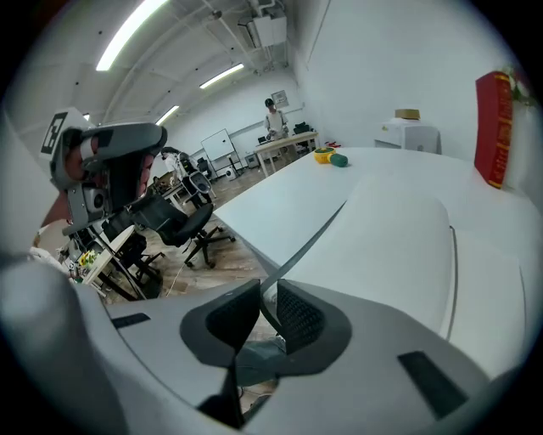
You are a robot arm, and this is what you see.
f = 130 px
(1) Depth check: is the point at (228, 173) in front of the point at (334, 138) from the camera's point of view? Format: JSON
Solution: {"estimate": false}
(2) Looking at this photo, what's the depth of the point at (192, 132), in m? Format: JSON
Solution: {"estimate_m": 4.16}
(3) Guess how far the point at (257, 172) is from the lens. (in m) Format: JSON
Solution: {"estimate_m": 3.91}
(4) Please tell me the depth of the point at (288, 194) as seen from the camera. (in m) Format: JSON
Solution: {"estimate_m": 0.31}
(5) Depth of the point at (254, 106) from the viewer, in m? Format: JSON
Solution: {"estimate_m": 3.63}
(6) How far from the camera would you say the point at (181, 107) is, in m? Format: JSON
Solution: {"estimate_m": 3.44}
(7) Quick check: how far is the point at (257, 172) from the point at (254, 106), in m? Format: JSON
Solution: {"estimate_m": 2.40}
